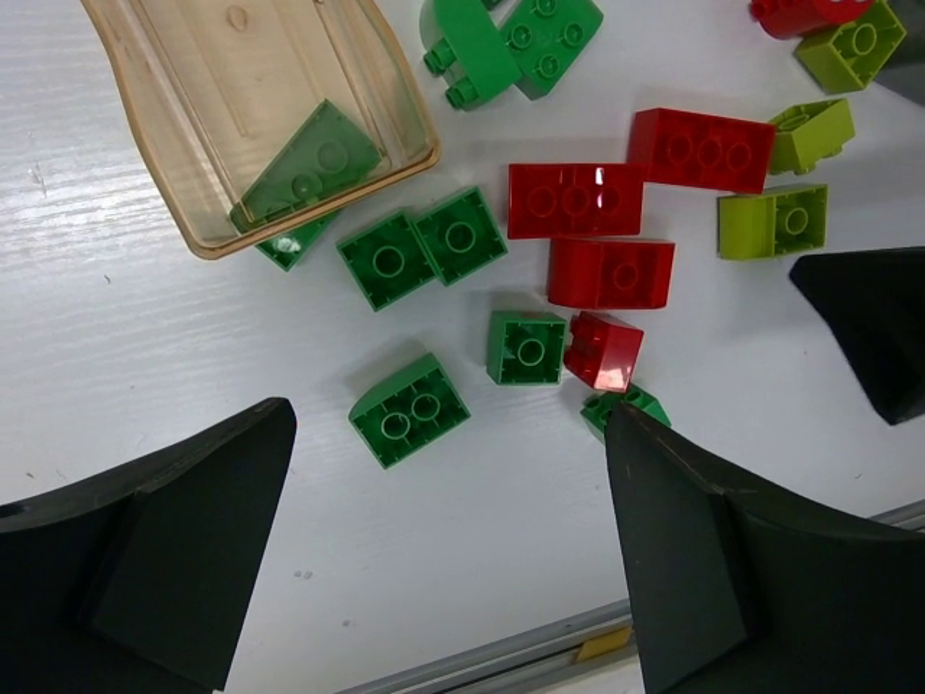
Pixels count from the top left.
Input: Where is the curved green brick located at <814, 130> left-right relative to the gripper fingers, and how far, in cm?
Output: Looks like 16.7 cm right.
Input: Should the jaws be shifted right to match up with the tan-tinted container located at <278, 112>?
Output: no
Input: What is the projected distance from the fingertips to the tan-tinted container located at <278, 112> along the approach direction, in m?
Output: 0.139 m or so.
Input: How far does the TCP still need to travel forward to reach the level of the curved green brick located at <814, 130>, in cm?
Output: Looks like 16.3 cm.
